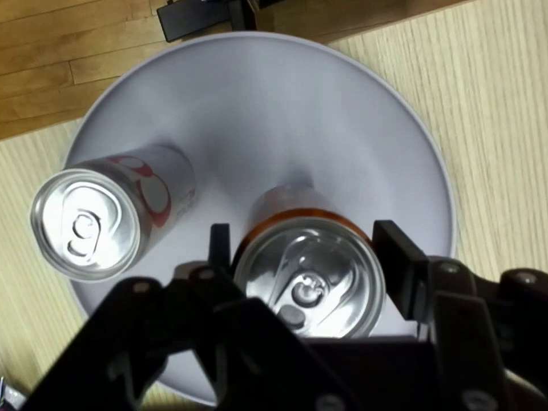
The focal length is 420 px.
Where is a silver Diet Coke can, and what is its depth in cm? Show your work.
Location: (112, 203)
Endpoints: (97, 159), (136, 261)
Size in the image = sqrt((136 - 97)**2 + (261 - 159)**2) = 109 px
Real size ~ 5.0 cm
Distance from the camera = focal length * real size / size in the image = 420 * 5.0 / 109 = 19.3 cm
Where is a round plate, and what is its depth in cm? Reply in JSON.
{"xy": [279, 115], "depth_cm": 26.7}
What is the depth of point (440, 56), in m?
0.249
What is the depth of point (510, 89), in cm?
24.8
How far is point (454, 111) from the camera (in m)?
0.255
